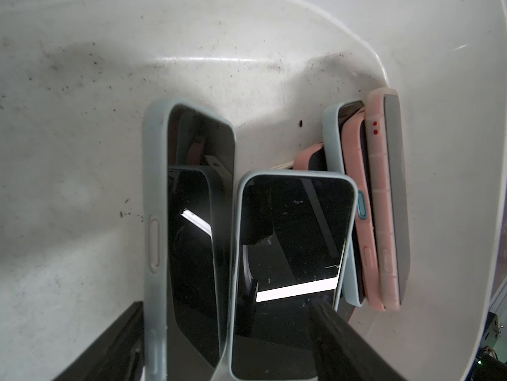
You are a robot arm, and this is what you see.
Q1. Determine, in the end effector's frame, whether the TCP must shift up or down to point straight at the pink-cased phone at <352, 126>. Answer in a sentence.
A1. Move the gripper up.

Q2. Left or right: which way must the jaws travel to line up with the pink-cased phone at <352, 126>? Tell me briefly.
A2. From what I can see, right.

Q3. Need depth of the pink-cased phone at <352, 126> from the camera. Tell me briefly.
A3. Somewhere near 13.9cm.

